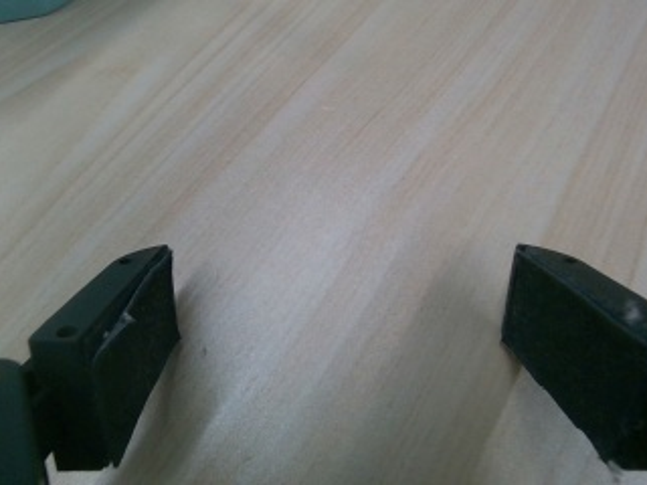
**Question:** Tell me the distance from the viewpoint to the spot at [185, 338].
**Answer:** 10.6 centimetres

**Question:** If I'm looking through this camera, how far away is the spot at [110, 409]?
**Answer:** 6.5 centimetres

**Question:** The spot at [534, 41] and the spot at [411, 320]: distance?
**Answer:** 11.4 centimetres

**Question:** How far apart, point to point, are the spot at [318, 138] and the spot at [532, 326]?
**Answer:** 7.9 centimetres

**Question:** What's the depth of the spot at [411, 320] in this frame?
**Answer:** 11.1 centimetres

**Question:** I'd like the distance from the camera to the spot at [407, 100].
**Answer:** 14.2 centimetres

